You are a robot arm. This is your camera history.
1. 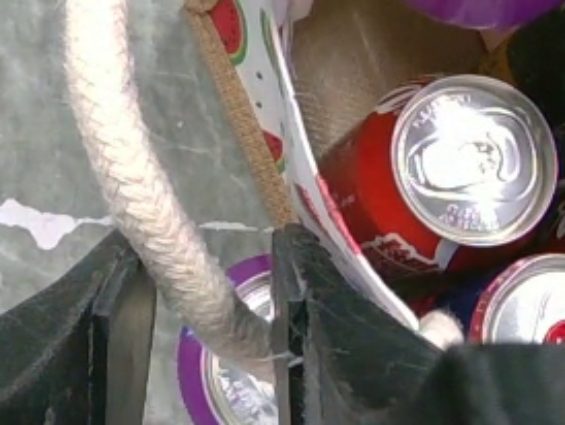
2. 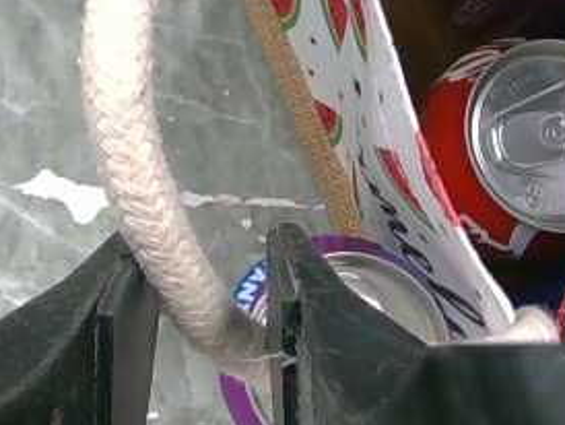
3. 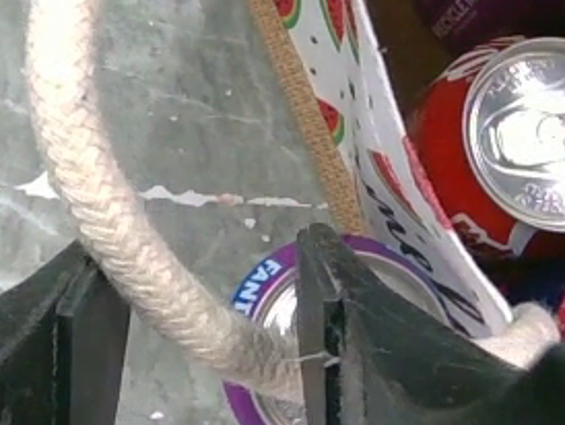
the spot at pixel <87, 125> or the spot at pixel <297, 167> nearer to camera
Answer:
The nearer to the camera, of the spot at pixel <87, 125> and the spot at pixel <297, 167>, is the spot at pixel <87, 125>.
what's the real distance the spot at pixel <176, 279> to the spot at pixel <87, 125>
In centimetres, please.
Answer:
The distance separating the spot at pixel <176, 279> and the spot at pixel <87, 125> is roughly 2.7 centimetres.
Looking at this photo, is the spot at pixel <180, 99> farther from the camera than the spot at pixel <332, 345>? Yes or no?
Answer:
yes
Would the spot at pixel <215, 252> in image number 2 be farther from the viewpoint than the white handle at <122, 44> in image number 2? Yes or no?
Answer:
yes
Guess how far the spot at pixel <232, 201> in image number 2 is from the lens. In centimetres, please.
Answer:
As far as I can tell, the spot at pixel <232, 201> in image number 2 is 32.5 centimetres from the camera.
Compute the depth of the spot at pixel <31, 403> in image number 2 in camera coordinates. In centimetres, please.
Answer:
The image puts the spot at pixel <31, 403> in image number 2 at a depth of 6.6 centimetres.
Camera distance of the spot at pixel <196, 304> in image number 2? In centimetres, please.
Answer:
The image puts the spot at pixel <196, 304> in image number 2 at a depth of 12.6 centimetres.
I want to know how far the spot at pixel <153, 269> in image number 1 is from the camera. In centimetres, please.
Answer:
The distance between the lens and the spot at pixel <153, 269> in image number 1 is 12.4 centimetres.
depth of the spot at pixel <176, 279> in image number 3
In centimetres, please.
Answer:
The distance from the camera to the spot at pixel <176, 279> in image number 3 is 11.7 centimetres.
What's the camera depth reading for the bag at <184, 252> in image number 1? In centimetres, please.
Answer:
The z-distance from the camera to the bag at <184, 252> in image number 1 is 12.3 centimetres.
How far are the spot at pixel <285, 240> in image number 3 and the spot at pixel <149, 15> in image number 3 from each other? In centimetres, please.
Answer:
A straight line from the spot at pixel <285, 240> in image number 3 to the spot at pixel <149, 15> in image number 3 would be 10.8 centimetres long.
